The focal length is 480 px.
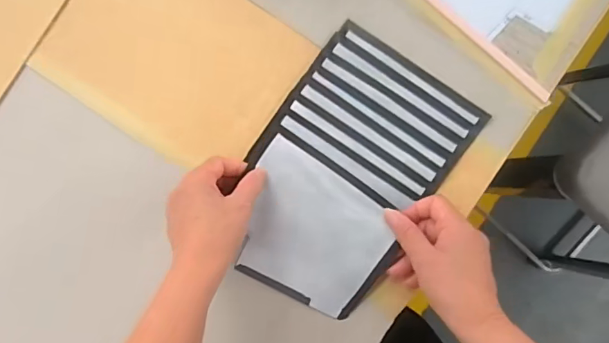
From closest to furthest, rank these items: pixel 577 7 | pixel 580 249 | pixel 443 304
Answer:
pixel 443 304
pixel 577 7
pixel 580 249

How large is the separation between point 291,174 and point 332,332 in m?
0.164

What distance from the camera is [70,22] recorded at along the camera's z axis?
487 millimetres

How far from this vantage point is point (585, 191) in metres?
0.701

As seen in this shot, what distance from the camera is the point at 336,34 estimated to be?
0.482m

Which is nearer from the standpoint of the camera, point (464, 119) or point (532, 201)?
point (464, 119)

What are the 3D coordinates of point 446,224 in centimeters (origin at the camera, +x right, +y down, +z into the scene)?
(12.7, 4.7, 42.7)

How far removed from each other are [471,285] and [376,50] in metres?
0.240

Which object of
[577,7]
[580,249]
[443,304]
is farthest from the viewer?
[580,249]

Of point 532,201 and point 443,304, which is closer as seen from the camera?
point 443,304

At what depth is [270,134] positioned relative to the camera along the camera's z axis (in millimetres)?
481

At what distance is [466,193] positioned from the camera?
0.468 m

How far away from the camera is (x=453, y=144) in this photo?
18.63 inches

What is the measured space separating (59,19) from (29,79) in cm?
6.8

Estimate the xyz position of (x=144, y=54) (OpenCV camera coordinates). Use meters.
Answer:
(-0.166, -0.121, 0.499)

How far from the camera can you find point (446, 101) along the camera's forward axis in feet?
1.565

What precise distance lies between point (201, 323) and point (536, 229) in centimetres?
103.8

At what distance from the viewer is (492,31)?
0.475m

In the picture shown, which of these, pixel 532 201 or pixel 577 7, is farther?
pixel 532 201

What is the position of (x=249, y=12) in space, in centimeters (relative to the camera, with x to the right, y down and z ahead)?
(-5.7, -16.4, 49.7)

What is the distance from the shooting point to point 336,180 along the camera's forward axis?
1.560 ft

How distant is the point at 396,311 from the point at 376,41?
27.0cm

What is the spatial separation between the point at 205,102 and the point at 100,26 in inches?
5.11
